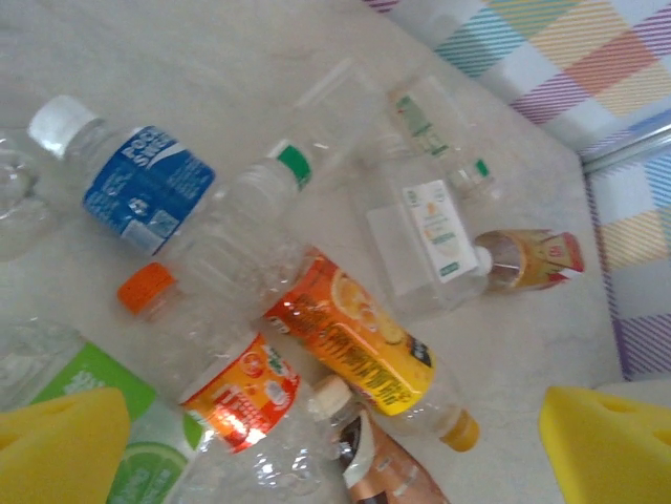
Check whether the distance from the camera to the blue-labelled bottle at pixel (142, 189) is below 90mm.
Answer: no
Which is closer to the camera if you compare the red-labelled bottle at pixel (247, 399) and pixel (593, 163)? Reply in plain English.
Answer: The red-labelled bottle at pixel (247, 399), by the look of it.
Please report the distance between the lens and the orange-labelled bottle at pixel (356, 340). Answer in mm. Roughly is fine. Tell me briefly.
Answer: Around 268mm.
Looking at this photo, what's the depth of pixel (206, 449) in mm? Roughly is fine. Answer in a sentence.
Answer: It's 205mm away.
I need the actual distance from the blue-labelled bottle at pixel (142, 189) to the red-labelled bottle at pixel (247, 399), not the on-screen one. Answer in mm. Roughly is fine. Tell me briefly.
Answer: Around 123mm.
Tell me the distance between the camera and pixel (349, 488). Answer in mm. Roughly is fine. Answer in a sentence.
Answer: It's 278mm away.
